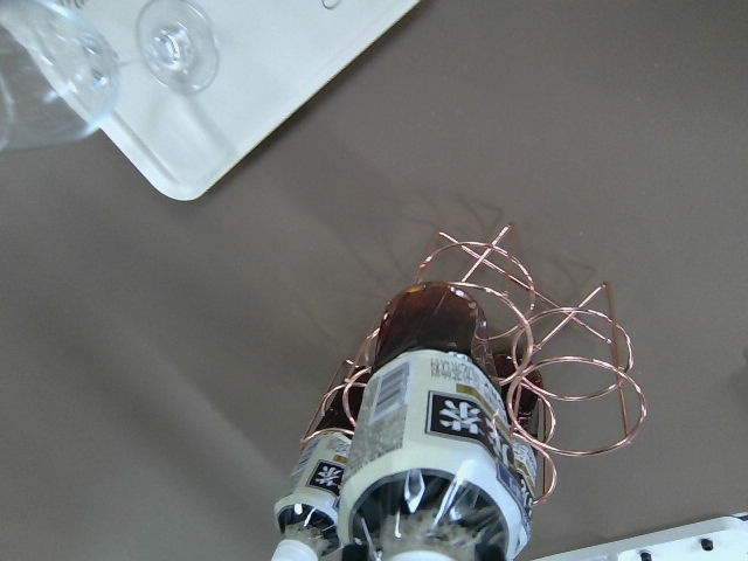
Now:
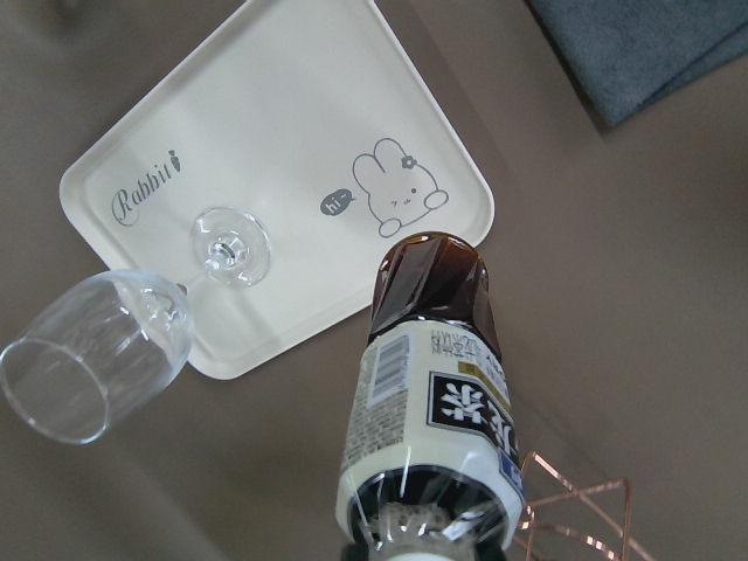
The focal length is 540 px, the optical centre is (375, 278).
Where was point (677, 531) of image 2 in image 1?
[669, 342]
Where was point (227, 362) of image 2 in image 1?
[189, 184]
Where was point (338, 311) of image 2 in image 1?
[293, 108]
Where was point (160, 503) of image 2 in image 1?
[145, 358]
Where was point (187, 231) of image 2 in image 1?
[131, 30]
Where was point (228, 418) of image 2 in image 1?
[198, 254]
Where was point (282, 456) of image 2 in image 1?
[255, 292]
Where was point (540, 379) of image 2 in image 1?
[511, 169]
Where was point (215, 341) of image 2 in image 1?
[174, 162]
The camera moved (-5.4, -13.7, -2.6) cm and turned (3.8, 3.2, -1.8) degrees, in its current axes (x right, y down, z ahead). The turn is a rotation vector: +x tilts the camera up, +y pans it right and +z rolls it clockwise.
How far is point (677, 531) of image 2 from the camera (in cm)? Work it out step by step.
Match in image 1: (669, 342)
Lens distortion: small
Corrected for the turn = (669, 342) rotated by (-3.8, -3.2, 1.8) degrees = (631, 385)
Disparity in y = 385 − 531 = -146 px
Pixels from centre = 385 − 278 = 107 px
Depth = (focal length × move down − pixels from centre × move ahead) / disparity = (540 × (-13.7) − 107 × (-2.6)) / (-146) = (-7398 − (-278.2)) / (-146) = -7119.8 / (-146) = 48.8 cm
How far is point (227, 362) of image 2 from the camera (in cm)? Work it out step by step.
Match in image 1: (189, 184)
Lens distortion: small
Corrected for the turn = (189, 184) rotated by (-3.8, -3.2, 1.8) degrees = (159, 213)
Disparity in y = 213 − 362 = -149 px
Pixels from centre = 213 − 278 = -65 px
Depth = (focal length × move down − pixels from centre × move ahead) / disparity = (540 × (-13.7) − (-65) × (-2.6)) / (-149) = (-7398 − 169) / (-149) = -7567 / (-149) = 50.8 cm
